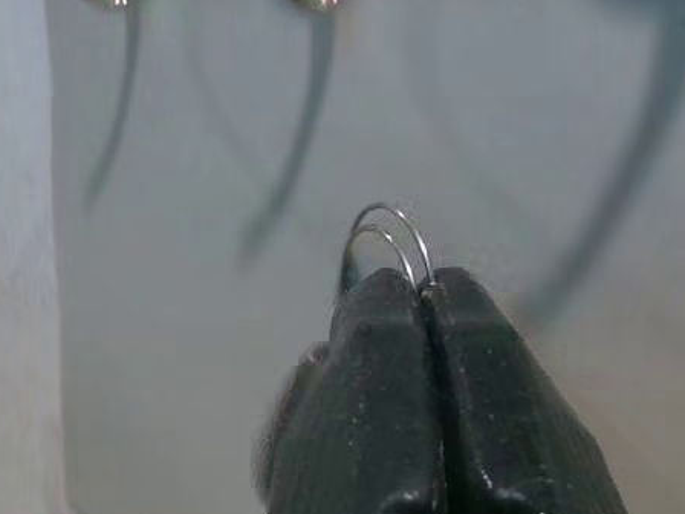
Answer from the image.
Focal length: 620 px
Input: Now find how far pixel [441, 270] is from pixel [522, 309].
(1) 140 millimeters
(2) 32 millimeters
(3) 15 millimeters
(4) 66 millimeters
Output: (3) 15 millimeters
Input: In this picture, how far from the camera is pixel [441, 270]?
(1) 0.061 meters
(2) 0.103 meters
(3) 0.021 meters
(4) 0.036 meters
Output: (2) 0.103 meters
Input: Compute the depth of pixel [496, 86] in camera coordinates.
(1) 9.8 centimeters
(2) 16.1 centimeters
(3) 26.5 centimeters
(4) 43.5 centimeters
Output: (1) 9.8 centimeters
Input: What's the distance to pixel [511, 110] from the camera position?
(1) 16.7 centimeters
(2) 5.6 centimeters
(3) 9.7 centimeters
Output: (3) 9.7 centimeters
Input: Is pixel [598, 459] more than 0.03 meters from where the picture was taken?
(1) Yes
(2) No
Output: (1) Yes
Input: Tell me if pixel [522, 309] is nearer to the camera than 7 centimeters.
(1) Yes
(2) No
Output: (2) No
